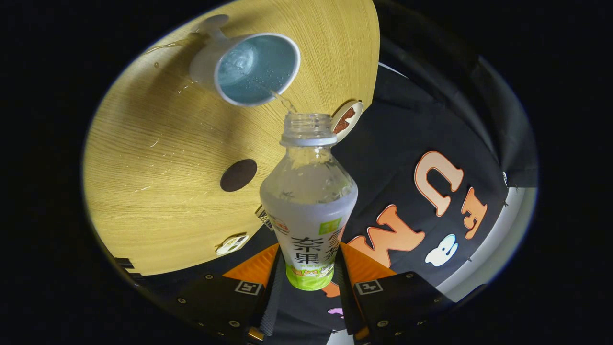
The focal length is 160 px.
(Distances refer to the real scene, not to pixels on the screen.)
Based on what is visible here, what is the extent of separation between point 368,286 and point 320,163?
0.09 m

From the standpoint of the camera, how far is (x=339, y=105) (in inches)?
18.10

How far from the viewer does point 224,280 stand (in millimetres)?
67

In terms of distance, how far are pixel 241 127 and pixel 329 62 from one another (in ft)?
0.83

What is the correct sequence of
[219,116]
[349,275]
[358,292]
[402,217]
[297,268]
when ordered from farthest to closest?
[402,217] → [219,116] → [297,268] → [349,275] → [358,292]

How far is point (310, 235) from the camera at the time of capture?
0.281 ft

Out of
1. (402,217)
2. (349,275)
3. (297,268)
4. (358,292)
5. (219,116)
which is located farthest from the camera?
(402,217)

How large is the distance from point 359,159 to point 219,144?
0.59 metres

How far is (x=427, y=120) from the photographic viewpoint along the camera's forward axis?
25.91 inches

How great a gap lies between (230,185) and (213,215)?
0.433 feet

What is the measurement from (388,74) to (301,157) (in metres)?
1.17

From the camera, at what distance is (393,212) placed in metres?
0.62

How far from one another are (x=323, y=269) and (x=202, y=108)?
0.27 meters

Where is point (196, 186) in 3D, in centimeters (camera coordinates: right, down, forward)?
(-23.1, 1.7, 25.7)

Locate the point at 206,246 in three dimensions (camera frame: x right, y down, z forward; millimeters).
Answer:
(-406, 301, 458)

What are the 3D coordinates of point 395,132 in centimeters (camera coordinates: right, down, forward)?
(42.7, -26.8, 68.1)

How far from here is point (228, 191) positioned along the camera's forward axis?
36.3cm

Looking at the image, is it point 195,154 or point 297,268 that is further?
point 195,154

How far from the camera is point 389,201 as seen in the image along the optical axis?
632 mm

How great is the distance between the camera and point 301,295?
63.8 centimetres

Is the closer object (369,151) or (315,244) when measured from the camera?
(315,244)

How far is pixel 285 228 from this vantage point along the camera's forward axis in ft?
0.28

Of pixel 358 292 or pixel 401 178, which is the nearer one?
pixel 358 292
